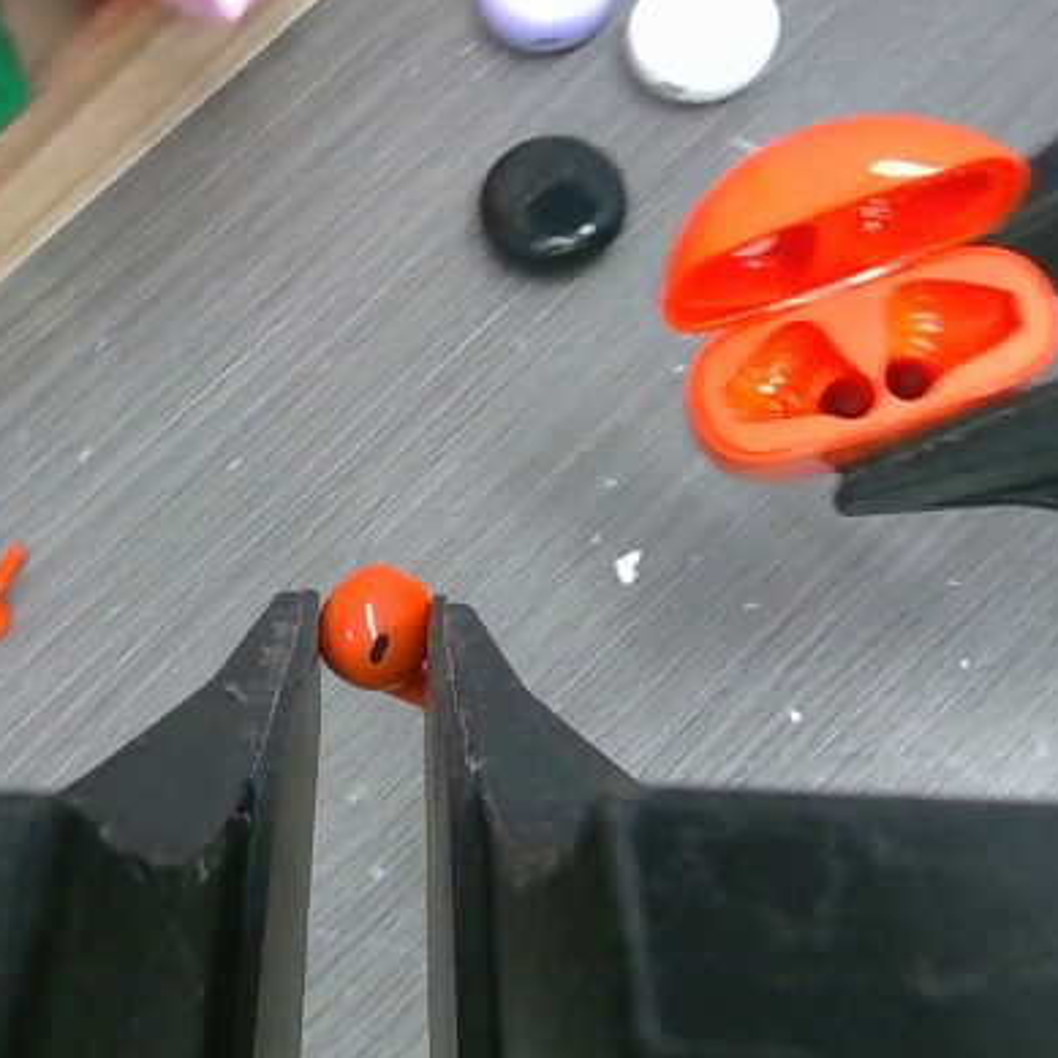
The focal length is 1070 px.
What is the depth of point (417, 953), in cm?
29.7
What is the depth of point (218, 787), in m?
0.081
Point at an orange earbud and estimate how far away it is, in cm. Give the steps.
Position in the image: (373, 618)
Endpoints: (373, 690), (376, 568)
Span in the image = √((376 - 373)² + (690 - 568)²) = 122 px
Physical span ≈ 1.6 cm
Depth = focal length × physical span / span in the image = 1070 × 1.6 / 122 = 14.0 cm
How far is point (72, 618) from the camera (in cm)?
34.6
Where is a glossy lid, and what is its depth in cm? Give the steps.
Position in the image: (847, 197)
Endpoints: (806, 128), (858, 277)
Span in the image = √((858 - 806)² + (277 - 128)²) = 158 px
Physical span ≈ 2.1 cm
Depth = focal length × physical span / span in the image = 1070 × 2.1 / 158 = 14.2 cm
